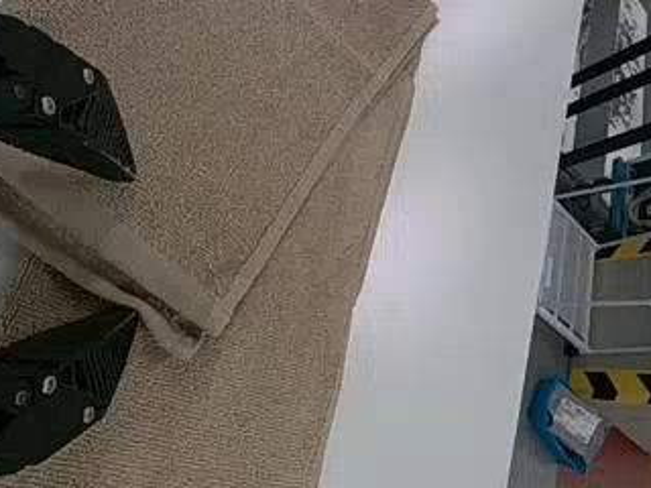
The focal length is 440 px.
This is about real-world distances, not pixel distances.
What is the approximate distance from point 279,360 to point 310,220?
82 millimetres

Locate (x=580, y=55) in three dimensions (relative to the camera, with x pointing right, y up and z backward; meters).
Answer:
(1.516, 1.124, -2.726)

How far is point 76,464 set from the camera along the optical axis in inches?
6.88

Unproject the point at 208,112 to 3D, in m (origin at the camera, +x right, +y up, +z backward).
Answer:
(-0.064, 0.071, -0.235)

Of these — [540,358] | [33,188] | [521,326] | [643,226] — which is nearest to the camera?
[33,188]

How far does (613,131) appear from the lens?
2.699 metres

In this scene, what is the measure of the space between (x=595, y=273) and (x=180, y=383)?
7.792 ft

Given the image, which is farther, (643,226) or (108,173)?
(643,226)

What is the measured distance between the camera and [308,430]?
0.793 feet

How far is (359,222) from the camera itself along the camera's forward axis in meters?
0.284

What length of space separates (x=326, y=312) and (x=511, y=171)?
0.836 feet

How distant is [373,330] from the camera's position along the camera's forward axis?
0.284 meters

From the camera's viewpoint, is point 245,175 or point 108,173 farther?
point 245,175

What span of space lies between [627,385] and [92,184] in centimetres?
215.9

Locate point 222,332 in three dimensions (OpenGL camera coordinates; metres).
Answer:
(-0.052, -0.045, -0.221)

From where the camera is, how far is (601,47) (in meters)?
2.922

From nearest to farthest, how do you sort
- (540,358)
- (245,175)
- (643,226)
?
1. (245,175)
2. (540,358)
3. (643,226)

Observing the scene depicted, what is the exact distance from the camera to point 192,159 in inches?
8.90

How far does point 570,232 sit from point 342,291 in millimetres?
2100

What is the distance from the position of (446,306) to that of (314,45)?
203 millimetres

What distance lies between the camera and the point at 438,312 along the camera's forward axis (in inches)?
12.73

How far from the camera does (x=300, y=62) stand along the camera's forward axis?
0.905 ft

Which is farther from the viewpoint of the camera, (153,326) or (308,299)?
(308,299)
